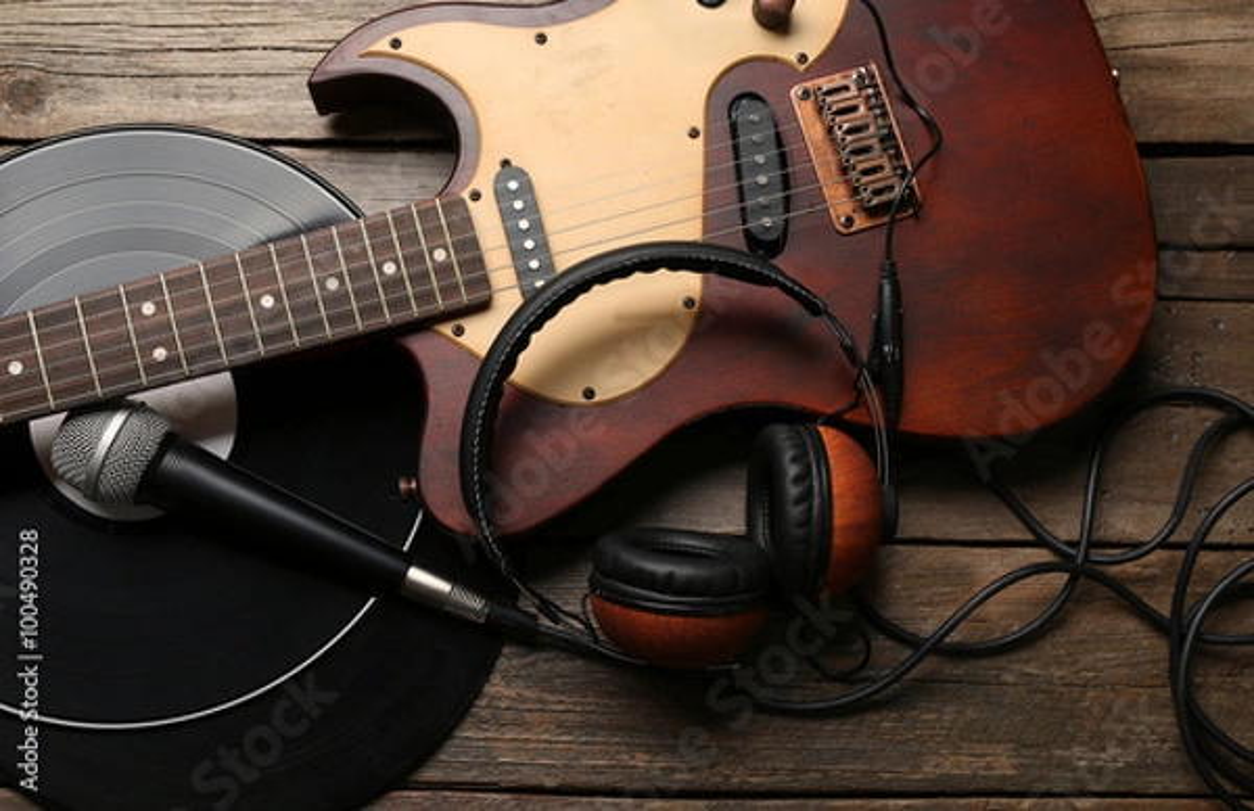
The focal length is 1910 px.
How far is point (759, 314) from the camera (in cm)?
96.6
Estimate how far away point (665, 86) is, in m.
0.97
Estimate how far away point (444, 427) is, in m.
0.95
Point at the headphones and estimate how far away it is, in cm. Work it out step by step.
Pixel: (703, 569)
Edges: (506, 322), (832, 594)
Span in the image = √((832 - 506)² + (594 - 322)²) = 425 px
True span ≈ 19.9 cm
Depth = focal length × true span / span in the image = 1910 × 19.9 / 425 = 89.4 cm
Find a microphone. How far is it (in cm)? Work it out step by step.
Pixel: (249, 506)
Edges: (61, 427), (533, 632)
Span in the image = √((533 - 61)² + (632 - 427)²) = 515 px
True span ≈ 25.2 cm
Depth = focal length × true span / span in the image = 1910 × 25.2 / 515 = 93.5 cm
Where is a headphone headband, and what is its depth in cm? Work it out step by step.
Pixel: (577, 289)
Edges: (465, 414), (795, 281)
Span in the image = √((795 - 465)² + (414 - 281)²) = 356 px
True span ≈ 16.8 cm
Depth = focal length × true span / span in the image = 1910 × 16.8 / 356 = 90.1 cm
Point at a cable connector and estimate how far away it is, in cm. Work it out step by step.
Pixel: (889, 343)
Edges: (889, 260), (891, 425)
Span in the image = √((891 - 889)² + (425 - 260)²) = 165 px
True span ≈ 8.2 cm
Depth = focal length × true span / span in the image = 1910 × 8.2 / 165 = 94.9 cm
